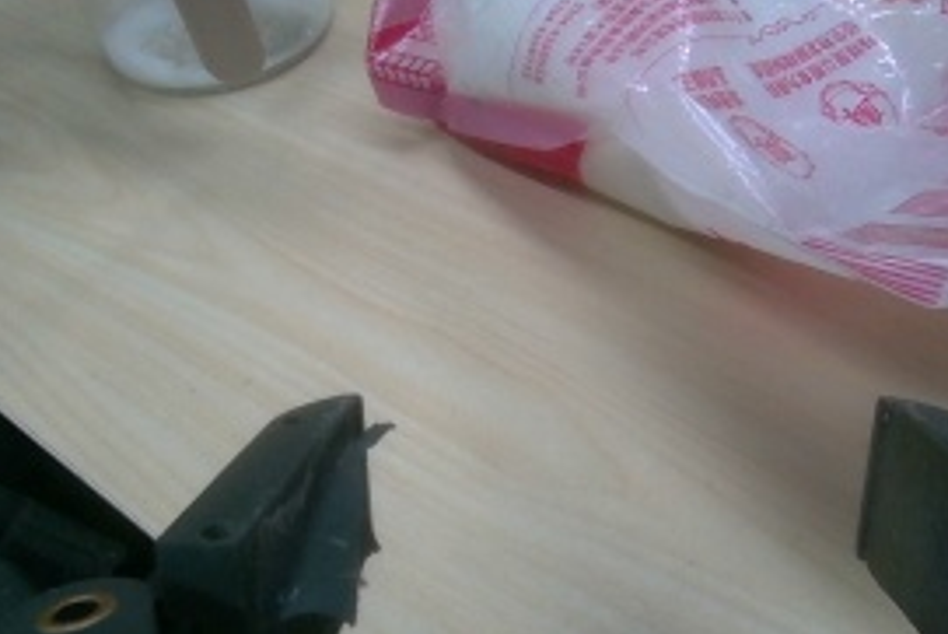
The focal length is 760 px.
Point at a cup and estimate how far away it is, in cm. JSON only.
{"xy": [204, 29], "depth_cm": 23.8}
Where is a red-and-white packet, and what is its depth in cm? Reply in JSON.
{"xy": [816, 57], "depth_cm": 17.2}
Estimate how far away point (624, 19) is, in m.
0.172
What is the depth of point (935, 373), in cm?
17.2
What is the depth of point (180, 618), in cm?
6.5
